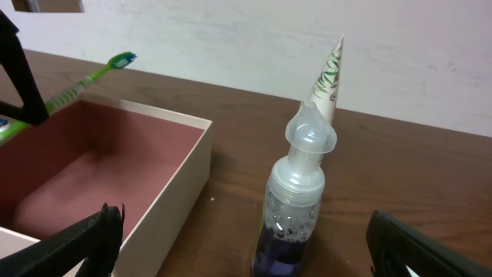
Q: The green toothbrush: how far in front of the fingers, along the direction the hand points? A rough figure will do.
A: 13 cm
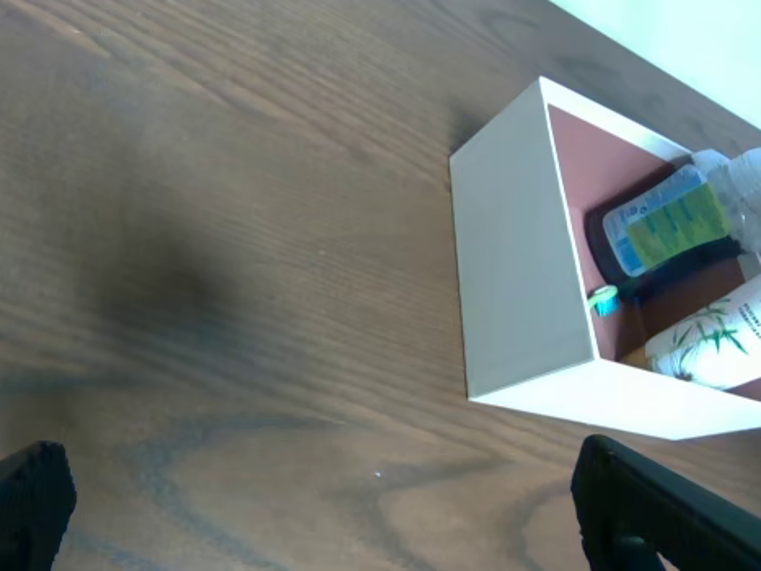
Q: The tube: how far in front of the fingers, along the direction the hand points? A rough figure will do.
A: 19 cm
